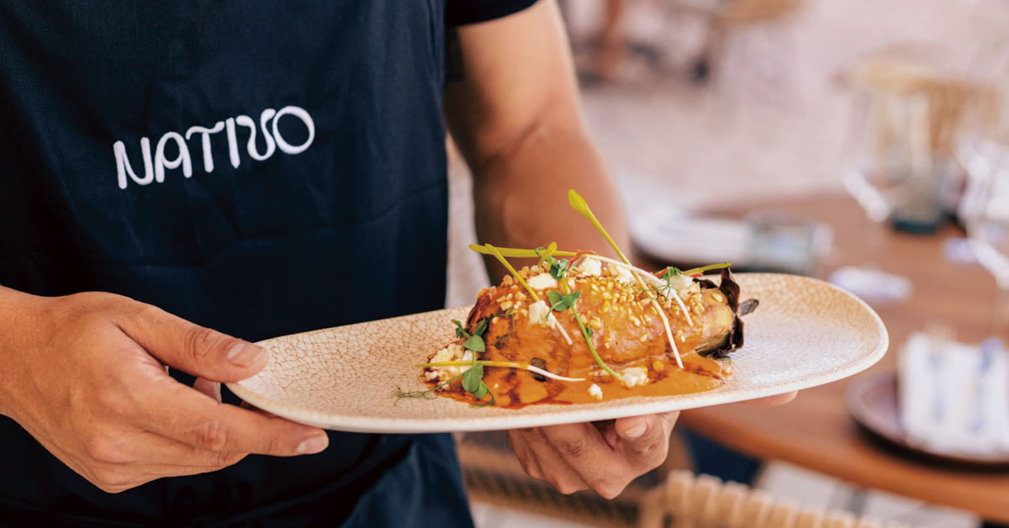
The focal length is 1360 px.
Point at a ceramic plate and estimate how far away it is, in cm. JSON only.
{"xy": [389, 355], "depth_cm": 74.8}
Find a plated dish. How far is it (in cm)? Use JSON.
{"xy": [409, 348], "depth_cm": 75.7}
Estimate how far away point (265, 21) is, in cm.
76.8
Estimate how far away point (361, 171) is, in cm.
81.1
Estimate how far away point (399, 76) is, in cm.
82.4
